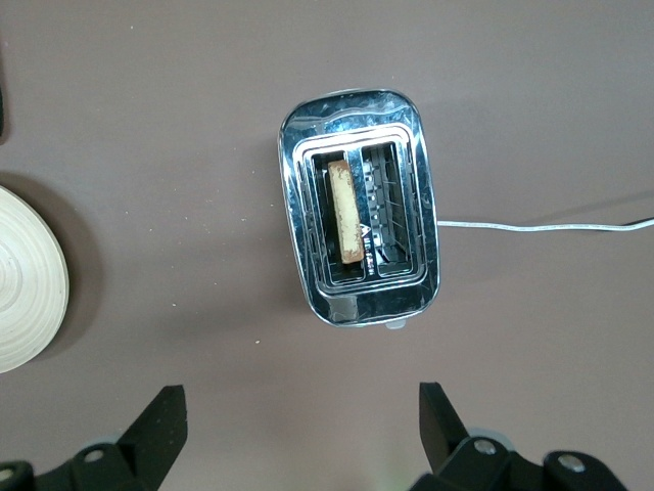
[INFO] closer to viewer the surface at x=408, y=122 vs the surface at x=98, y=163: The surface at x=408, y=122.
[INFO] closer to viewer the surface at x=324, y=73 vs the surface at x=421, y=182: The surface at x=421, y=182.
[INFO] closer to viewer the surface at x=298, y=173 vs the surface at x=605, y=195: The surface at x=298, y=173.
